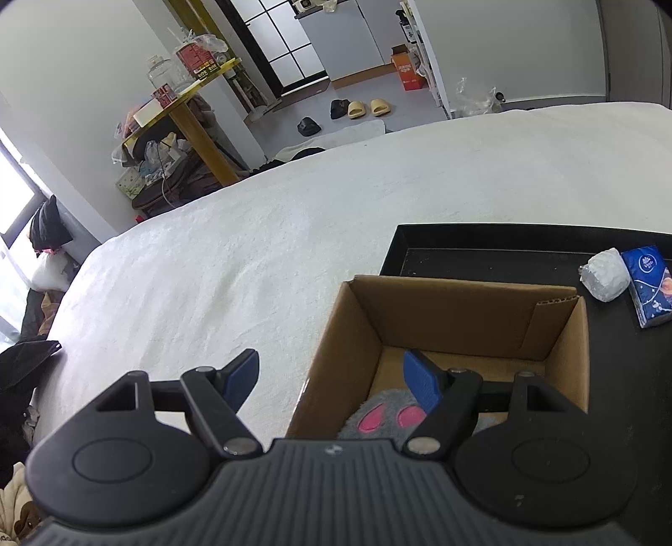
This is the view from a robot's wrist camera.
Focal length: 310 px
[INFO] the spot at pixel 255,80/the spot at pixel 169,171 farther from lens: The spot at pixel 255,80
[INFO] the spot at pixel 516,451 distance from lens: 0.05 metres
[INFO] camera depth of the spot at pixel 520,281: 0.25 metres
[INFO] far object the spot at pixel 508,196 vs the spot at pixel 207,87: The spot at pixel 207,87
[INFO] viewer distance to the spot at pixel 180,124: 0.91 metres
